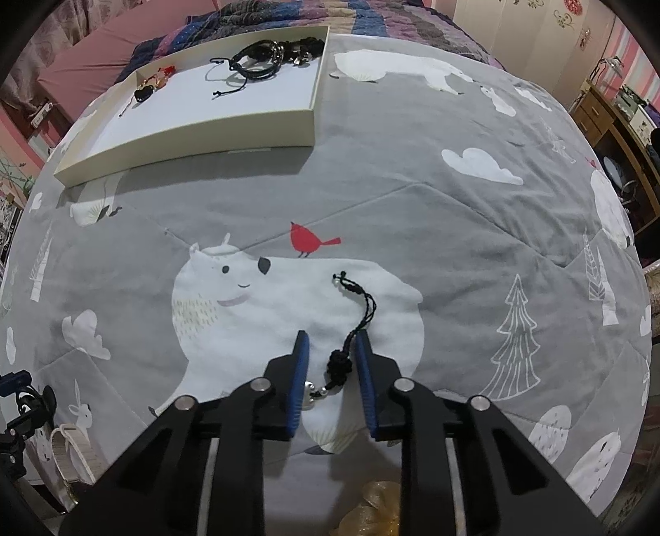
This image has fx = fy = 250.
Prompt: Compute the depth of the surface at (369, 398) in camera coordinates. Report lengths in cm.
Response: ~7.2 centimetres

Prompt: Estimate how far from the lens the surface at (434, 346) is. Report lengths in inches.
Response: ~4.9 inches

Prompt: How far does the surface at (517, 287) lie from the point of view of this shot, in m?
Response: ~0.135 metres

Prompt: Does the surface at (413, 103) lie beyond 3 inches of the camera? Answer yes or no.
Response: Yes

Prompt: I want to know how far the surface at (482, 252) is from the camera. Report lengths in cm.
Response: ~14.4 centimetres

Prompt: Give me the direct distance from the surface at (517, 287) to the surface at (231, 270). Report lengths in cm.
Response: ~18.2 centimetres

